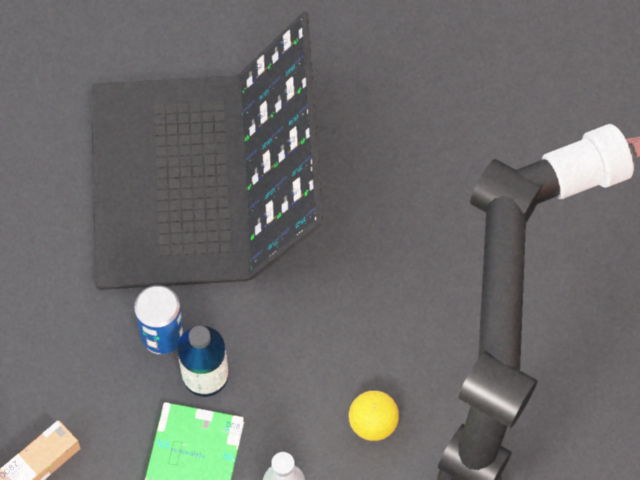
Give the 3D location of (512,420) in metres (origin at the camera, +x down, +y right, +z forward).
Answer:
(0.236, 0.252, 2.677)

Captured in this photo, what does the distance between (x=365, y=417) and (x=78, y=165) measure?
0.634m

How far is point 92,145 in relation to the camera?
3.245 meters

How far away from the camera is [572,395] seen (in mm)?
3085

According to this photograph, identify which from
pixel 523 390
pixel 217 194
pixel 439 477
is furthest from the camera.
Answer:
pixel 217 194

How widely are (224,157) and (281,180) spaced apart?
0.165 m

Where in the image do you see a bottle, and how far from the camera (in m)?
(203,361), 2.972 m

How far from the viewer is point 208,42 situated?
131.21 inches

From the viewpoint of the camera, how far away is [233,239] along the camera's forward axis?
3.177 meters

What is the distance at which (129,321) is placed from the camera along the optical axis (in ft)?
10.285

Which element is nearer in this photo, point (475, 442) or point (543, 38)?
point (475, 442)

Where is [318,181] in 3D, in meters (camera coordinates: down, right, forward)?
(-0.086, -0.002, 3.009)

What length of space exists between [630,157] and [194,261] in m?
0.703

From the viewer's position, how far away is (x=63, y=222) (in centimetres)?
320.3

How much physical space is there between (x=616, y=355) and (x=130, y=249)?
0.763m

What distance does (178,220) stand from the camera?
3189mm

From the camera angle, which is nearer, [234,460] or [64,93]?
[234,460]

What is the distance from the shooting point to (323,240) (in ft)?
10.464
